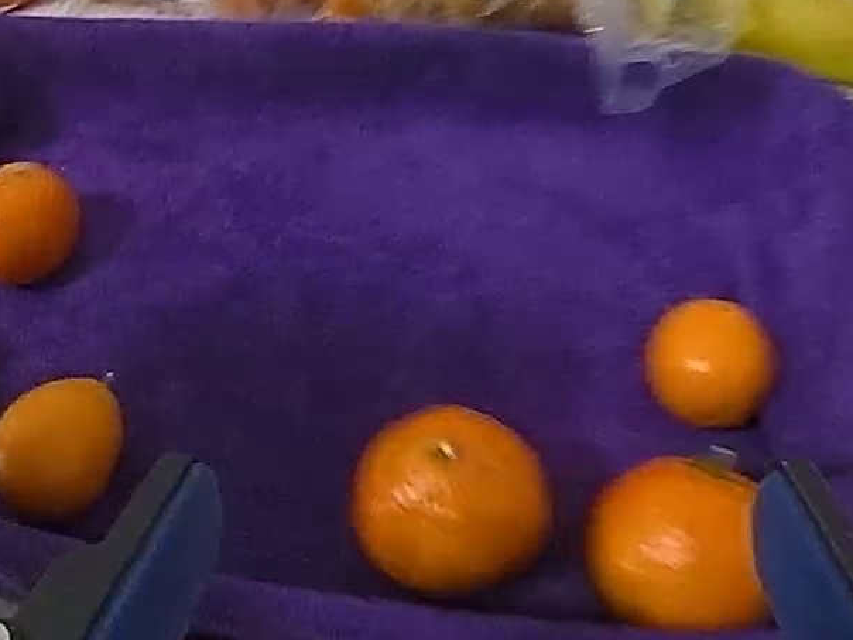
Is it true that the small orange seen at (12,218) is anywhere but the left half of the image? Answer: no
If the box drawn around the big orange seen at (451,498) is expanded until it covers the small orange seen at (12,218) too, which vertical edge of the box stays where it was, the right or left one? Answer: right
